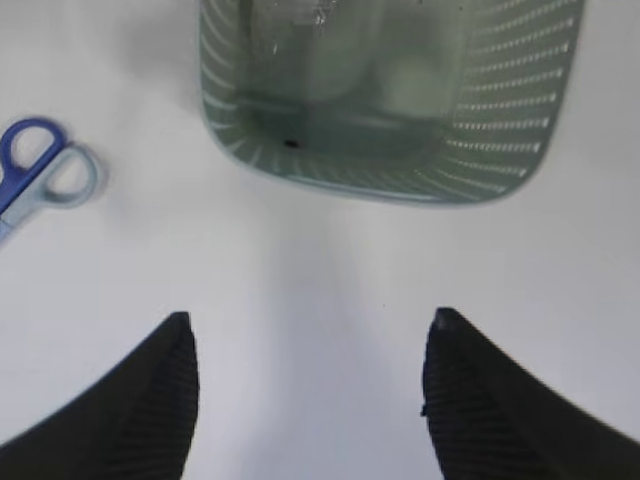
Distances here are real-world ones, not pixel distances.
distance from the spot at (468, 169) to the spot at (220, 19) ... 13.7 cm
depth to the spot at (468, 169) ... 26.8 cm
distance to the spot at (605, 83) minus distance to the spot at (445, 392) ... 21.9 cm
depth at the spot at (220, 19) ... 24.2 cm
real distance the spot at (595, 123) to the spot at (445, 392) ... 28.0 cm
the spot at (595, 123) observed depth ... 32.8 cm
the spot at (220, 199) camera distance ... 30.1 cm
